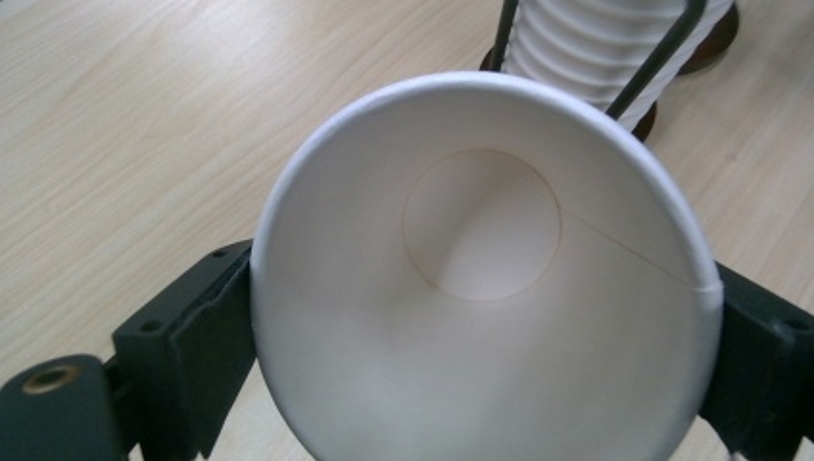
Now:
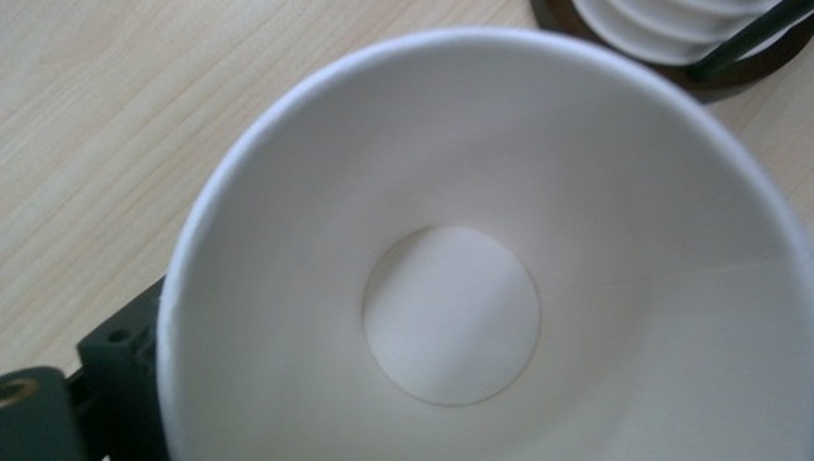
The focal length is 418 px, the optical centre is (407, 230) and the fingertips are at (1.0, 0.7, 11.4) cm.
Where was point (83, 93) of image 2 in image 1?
[173, 156]
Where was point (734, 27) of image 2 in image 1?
[610, 95]
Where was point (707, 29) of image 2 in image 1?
[592, 95]
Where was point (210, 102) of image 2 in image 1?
[260, 165]
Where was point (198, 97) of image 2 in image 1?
[252, 161]
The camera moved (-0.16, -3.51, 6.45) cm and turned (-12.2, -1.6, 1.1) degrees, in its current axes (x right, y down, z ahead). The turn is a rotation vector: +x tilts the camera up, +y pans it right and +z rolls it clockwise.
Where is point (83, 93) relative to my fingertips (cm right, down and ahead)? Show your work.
Match in image 1: (173, 156)
Lens distortion: small
Corrected for the turn = (173, 156) rotated by (12.2, 1.6, -1.1) degrees = (172, 66)
Parallax in x = 172 - 83 = 89 px
Pixels from centre = 172 - 407 = -235 px
Depth = (focal length * move right - pixels from centre * move ahead) / parallax = (418 * (-0.16) - (-235) * 6.45) / 89 = (-66.88 - (-1515.75)) / 89 = 1448.87 / 89 = 16.3 cm
Right of the camera: about -12.8 cm
Down from the camera: about -5.4 cm
Offset = (right, down, depth) - fingertips = (-12.8, -5.4, 16.3) - (1.0, 0.7, 11.4) = (-13.8, -6.1, 4.9) cm
Would closing now pinch that exact spot? no
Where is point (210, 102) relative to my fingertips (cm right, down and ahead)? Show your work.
Match in image 1: (260, 165)
Lens distortion: small
Corrected for the turn = (260, 165) rotated by (12.2, 1.6, -1.1) degrees = (263, 73)
Parallax in x = 263 - 210 = 53 px
Pixels from centre = 263 - 407 = -144 px
Depth = (focal length * move right - pixels from centre * move ahead) / parallax = (418 * (-0.16) - (-144) * 6.45) / 53 = (-66.88 - (-928.8)) / 53 = 861.92 / 53 = 16.3 cm
Right of the camera = (x - centre x) * depth / focal length = (210 - 407) * 16.3 / 418 = -7.7 cm
Down from the camera = (y - centre y) * depth / focal length = (102 - 230) * 16.3 / 418 = -5.0 cm
Offset = (right, down, depth) - fingertips = (-7.7, -5.0, 16.3) - (1.0, 0.7, 11.4) = (-8.7, -5.7, 4.9) cm
Would closing now pinch that exact spot? no
